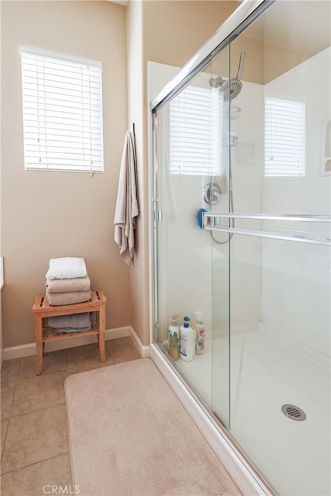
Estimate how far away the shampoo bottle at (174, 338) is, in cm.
192.7
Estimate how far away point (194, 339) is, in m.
1.882
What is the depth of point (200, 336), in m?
1.793
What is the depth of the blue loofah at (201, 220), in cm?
166.2
